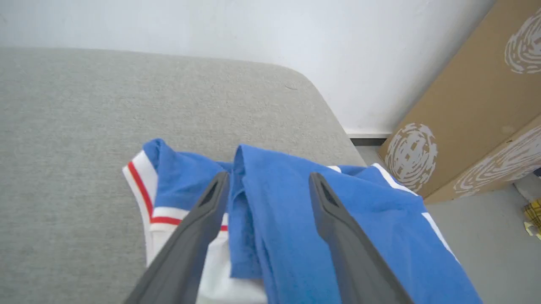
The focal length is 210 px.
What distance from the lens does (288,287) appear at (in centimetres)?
11.7

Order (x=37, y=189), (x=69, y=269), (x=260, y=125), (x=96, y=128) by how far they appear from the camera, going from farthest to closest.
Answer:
(x=260, y=125), (x=96, y=128), (x=37, y=189), (x=69, y=269)

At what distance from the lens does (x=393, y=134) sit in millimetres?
712

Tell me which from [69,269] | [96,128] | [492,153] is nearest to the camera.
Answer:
[69,269]

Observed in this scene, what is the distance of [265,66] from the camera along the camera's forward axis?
0.415 meters

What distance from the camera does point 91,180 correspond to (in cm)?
16.5

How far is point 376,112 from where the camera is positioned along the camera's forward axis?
2.494ft

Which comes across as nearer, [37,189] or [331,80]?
[37,189]

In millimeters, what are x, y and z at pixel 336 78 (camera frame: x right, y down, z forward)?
(199, -216, 621)

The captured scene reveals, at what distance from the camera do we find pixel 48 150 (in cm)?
17.3

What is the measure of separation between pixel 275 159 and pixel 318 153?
0.318 feet

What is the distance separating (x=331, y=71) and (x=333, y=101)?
0.110m

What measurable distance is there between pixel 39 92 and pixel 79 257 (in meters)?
0.210

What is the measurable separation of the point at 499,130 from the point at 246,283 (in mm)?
589

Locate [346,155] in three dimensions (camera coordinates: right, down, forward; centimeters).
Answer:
(10.0, 0.6, 27.2)

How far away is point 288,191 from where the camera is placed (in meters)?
0.162

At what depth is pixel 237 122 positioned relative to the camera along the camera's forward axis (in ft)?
0.848

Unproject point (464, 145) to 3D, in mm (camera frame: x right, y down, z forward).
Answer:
(471, -13, 490)

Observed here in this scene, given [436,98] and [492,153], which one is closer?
[492,153]

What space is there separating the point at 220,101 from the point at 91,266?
0.696 feet

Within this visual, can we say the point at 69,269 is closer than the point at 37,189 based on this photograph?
Yes

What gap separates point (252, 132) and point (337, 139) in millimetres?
123

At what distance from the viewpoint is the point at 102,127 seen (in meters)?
0.204
